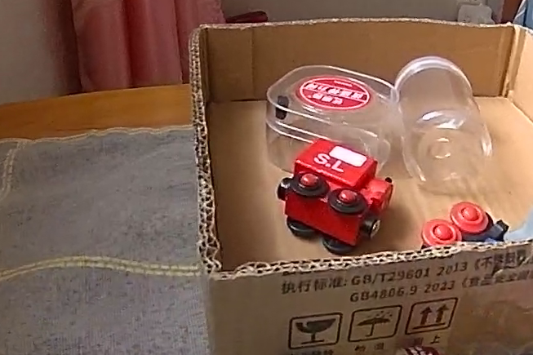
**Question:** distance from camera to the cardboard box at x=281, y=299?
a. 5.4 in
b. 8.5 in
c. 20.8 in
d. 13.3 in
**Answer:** b. 8.5 in

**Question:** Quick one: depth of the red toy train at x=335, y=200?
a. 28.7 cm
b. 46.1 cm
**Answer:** a. 28.7 cm

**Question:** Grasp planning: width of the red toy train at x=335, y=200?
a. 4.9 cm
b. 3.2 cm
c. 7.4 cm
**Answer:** a. 4.9 cm

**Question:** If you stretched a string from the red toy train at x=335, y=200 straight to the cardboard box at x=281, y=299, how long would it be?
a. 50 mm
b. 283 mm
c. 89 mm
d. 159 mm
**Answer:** c. 89 mm

